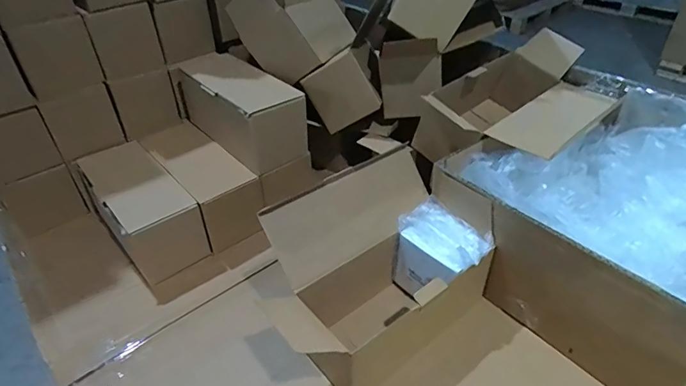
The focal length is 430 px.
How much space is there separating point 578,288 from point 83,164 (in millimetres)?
659

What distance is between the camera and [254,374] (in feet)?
1.566

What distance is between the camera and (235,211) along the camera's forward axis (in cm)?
60.6

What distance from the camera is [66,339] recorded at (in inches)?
19.80

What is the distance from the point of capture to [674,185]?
0.487 m

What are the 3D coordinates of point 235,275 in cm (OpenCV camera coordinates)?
(-14.5, 11.1, 58.2)

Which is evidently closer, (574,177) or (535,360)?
(535,360)

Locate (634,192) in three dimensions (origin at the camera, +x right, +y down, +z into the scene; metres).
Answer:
(0.336, 0.000, 0.501)

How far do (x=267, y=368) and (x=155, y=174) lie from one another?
0.321m

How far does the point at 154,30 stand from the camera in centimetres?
78.2

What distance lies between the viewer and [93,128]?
0.738m

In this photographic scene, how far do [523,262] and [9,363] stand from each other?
1.510 m

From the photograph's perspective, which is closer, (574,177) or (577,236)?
(577,236)

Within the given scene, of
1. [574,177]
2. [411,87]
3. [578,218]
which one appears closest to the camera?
[578,218]

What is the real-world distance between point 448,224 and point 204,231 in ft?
1.065

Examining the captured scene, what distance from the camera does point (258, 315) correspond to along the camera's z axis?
0.524 m

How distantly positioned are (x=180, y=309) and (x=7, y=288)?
1.341 meters

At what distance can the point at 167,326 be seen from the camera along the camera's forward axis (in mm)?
524

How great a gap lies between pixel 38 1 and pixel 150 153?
23.6 centimetres

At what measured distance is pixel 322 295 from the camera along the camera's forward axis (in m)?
0.468

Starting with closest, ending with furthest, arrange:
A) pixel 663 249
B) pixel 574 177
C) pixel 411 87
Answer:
pixel 663 249 → pixel 574 177 → pixel 411 87

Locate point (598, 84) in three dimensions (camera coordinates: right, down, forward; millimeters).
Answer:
(375, -160, 639)

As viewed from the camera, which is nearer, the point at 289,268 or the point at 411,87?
the point at 289,268
